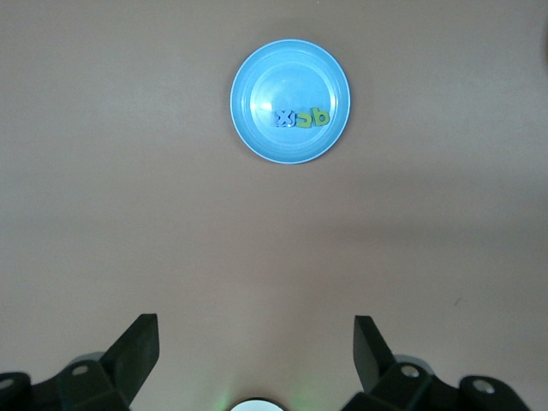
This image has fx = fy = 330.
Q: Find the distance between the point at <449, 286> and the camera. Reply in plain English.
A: In camera coordinates, the point at <449, 286> has a depth of 636 mm.
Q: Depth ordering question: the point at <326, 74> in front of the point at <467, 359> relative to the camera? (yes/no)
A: yes
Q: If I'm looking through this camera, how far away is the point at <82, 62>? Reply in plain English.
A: The distance between the lens and the point at <82, 62> is 572 mm.
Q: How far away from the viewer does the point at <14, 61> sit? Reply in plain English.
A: Measured from the camera, the point at <14, 61> is 575 mm away.
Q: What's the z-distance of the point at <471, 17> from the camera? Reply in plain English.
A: The picture puts the point at <471, 17> at a depth of 533 mm.
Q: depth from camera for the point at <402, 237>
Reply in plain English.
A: The point at <402, 237> lies at roughly 618 mm from the camera.
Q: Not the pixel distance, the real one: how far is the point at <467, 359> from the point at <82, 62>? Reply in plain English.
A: The point at <82, 62> lies at a distance from the point at <467, 359> of about 923 mm.
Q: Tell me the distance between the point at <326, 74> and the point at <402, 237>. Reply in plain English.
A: Between the point at <326, 74> and the point at <402, 237>, the distance is 323 mm.
